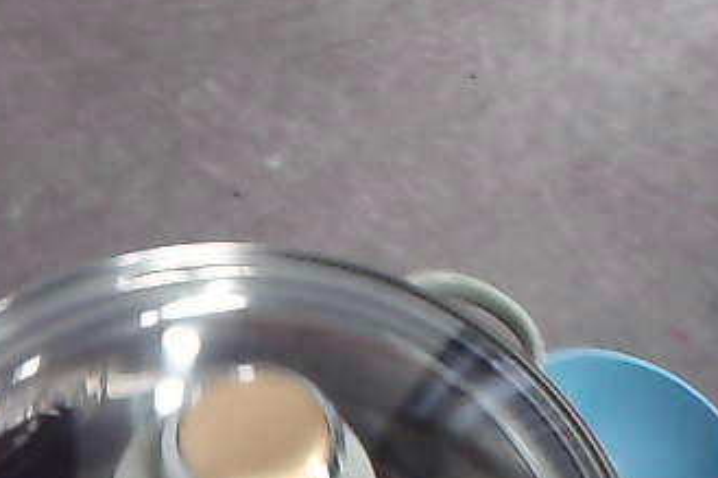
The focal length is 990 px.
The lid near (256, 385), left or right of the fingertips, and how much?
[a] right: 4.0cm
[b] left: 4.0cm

[b] left: 4.0cm

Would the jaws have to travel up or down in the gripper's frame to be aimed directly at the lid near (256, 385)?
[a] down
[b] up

[a] down

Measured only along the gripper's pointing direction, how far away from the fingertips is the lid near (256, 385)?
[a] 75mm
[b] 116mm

[b] 116mm

